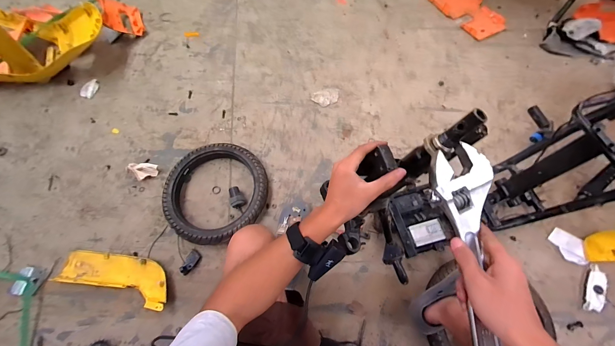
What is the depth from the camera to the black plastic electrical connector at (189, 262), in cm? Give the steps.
Edges: (199, 251), (181, 273)
Real size parallel to the image plane ≈ 9.2 cm
Size in the image = √((199 - 181)² + (273 - 251)²) = 28 px
Focal length ≈ 260 px
Distance = focal length · real size / size in the image = 260 · 9.2 / 28 = 85.4 cm
